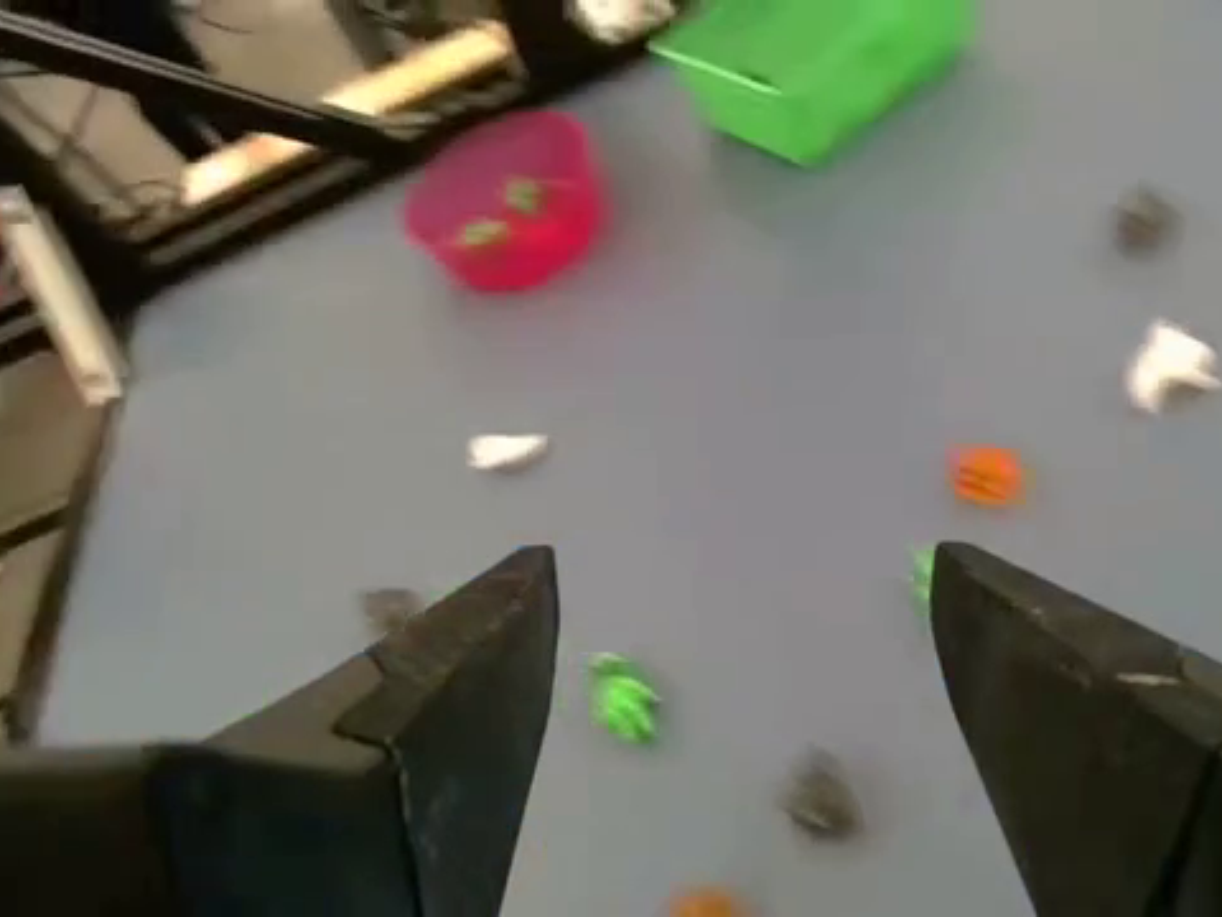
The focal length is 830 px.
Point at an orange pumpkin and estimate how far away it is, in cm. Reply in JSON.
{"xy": [989, 480], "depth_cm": 30.2}
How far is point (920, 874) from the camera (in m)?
0.239
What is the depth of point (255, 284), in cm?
56.8
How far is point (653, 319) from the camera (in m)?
0.414
